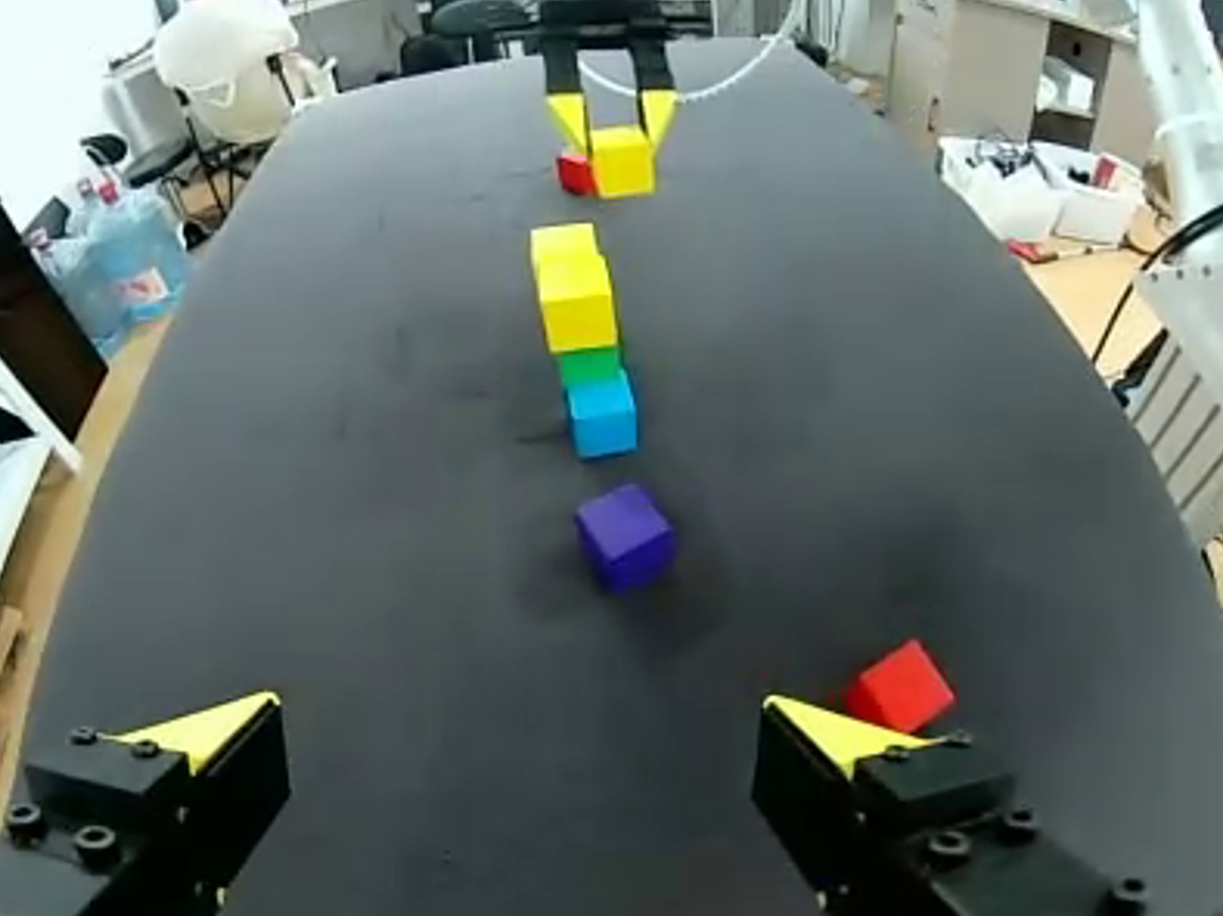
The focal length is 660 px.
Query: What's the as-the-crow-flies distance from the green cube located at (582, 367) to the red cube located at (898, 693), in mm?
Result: 203 mm
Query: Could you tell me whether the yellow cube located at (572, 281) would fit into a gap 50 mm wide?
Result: yep
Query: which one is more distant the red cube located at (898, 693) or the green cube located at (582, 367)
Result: the green cube
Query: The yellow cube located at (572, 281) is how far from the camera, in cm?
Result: 27.9 cm
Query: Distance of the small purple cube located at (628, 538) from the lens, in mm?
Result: 265 mm
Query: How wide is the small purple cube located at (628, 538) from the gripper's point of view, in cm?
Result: 3.5 cm
